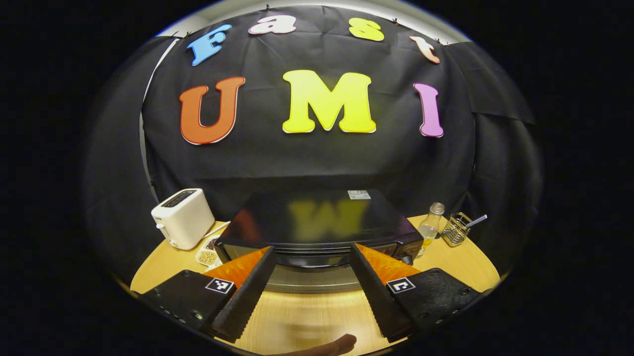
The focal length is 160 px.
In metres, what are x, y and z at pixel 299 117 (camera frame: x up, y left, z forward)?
(0.237, 0.049, 0.481)

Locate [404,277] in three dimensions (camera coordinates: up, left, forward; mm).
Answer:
(-70, -58, 71)

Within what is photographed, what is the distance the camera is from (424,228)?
0.29m

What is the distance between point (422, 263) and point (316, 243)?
0.34 meters

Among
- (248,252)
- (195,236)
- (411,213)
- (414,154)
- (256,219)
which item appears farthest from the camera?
(411,213)

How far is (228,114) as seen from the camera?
45.2 centimetres

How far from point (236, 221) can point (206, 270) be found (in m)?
0.24

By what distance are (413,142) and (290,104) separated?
485 mm

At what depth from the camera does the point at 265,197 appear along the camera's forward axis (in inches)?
13.15

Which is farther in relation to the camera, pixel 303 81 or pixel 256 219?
pixel 303 81

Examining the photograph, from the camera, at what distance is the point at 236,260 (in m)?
0.10

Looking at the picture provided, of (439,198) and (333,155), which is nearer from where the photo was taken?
(333,155)

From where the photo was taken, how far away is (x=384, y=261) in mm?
99

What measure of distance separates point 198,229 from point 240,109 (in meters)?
0.48

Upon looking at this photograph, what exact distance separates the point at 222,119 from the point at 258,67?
26.3cm

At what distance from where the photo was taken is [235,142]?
1.584ft

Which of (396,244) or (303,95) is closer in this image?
(396,244)

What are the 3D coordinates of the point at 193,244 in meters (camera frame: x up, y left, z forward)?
(-0.219, 0.371, 0.341)

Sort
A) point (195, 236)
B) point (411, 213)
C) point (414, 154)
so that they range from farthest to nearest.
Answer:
point (411, 213)
point (414, 154)
point (195, 236)

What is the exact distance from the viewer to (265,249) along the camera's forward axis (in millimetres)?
134

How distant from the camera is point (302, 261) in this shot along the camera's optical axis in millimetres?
166

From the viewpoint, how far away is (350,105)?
1.564ft

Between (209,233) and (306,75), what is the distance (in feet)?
2.30
